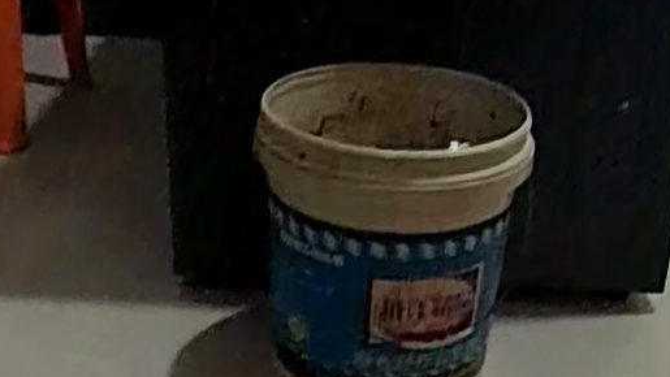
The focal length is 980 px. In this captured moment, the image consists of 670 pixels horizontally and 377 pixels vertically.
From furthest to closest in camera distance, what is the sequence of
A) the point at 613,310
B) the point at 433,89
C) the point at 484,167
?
the point at 613,310
the point at 433,89
the point at 484,167

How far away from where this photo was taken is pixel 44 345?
45.88 inches

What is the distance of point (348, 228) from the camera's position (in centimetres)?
89.9

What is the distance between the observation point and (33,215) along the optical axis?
1.459m

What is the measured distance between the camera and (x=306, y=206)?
3.002ft

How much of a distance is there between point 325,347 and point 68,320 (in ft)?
1.241

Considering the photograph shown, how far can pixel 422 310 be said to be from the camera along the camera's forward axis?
94.0cm

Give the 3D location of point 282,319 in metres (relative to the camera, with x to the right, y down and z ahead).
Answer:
(-0.052, 0.131, 0.983)

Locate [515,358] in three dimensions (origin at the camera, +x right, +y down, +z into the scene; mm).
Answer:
(209, 197, 1143)

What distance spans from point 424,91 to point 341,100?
0.087 m

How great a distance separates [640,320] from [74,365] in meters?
0.670

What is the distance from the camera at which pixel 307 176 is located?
2.949 ft

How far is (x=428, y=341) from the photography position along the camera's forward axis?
37.84 inches

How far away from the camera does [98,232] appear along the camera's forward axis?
1408mm

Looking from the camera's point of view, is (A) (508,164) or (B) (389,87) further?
(B) (389,87)

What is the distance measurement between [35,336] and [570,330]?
0.639 meters

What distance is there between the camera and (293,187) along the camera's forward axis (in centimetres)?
92.0

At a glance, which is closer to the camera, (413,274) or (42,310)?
(413,274)

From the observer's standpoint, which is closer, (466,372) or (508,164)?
(508,164)

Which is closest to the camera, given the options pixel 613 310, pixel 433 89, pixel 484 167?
pixel 484 167

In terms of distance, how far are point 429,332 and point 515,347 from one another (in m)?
0.236

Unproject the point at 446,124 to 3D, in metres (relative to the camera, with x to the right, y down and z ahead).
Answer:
(0.117, -0.068, 1.042)

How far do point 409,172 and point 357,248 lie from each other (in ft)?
0.296
